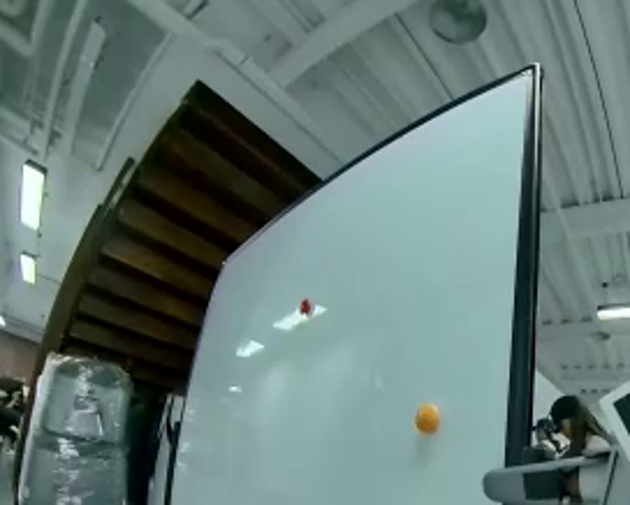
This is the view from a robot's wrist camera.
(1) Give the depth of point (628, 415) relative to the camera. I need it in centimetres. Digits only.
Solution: 11.2
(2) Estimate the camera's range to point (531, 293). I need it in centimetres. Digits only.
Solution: 28.4
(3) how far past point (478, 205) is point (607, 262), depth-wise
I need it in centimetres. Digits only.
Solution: 176.0
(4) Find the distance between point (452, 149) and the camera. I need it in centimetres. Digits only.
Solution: 52.1
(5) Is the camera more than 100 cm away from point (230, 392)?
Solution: no
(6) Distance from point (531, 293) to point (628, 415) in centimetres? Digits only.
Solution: 18.4
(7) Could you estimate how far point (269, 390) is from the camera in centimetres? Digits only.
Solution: 64.3
